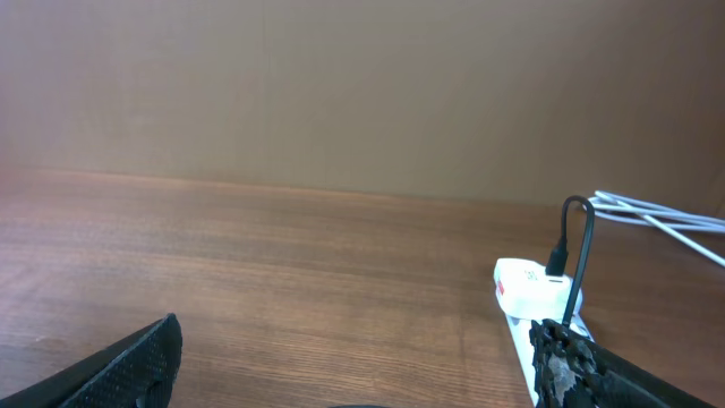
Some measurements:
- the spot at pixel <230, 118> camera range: 613 millimeters.
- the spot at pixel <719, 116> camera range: 527 millimeters.
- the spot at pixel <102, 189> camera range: 618 millimeters.
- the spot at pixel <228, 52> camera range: 568 millimeters.
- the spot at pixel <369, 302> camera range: 385 millimeters.
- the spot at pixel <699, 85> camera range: 513 millimeters.
